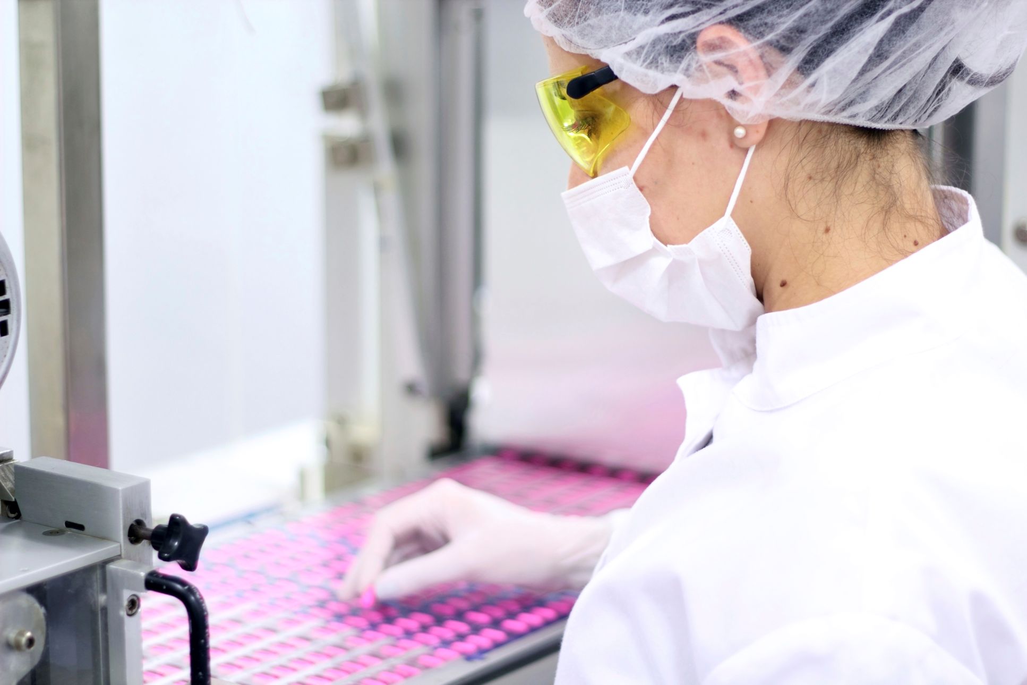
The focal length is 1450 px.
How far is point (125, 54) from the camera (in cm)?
103.3
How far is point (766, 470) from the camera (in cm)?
72.4
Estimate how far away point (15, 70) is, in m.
0.902
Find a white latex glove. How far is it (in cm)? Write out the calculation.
Pixel: (472, 544)
Endpoints: (359, 552), (608, 540)
Size in the image = sqrt((608 - 359)**2 + (552 - 540)**2) = 249 px
Real size ~ 17.2 cm
Distance from the camera = focal length * real size / size in the image = 1450 * 17.2 / 249 = 100.2 cm
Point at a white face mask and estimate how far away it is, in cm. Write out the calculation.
Pixel: (659, 265)
Endpoints: (571, 189), (756, 317)
Size in the image = sqrt((756 - 571)**2 + (317 - 189)**2) = 225 px
Real size ~ 12.7 cm
Distance from the camera = focal length * real size / size in the image = 1450 * 12.7 / 225 = 81.8 cm
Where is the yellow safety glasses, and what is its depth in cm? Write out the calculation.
Pixel: (581, 114)
Endpoints: (566, 73), (597, 171)
Size in the image = sqrt((597 - 566)**2 + (171 - 73)**2) = 103 px
Real size ~ 5.8 cm
Distance from the camera = focal length * real size / size in the image = 1450 * 5.8 / 103 = 81.7 cm
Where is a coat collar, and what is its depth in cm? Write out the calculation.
Pixel: (872, 316)
Endpoints: (741, 400), (983, 244)
Size in the image = sqrt((983 - 741)**2 + (400 - 244)**2) = 288 px
Real size ~ 14.9 cm
Distance from the camera = focal length * real size / size in the image = 1450 * 14.9 / 288 = 75.0 cm
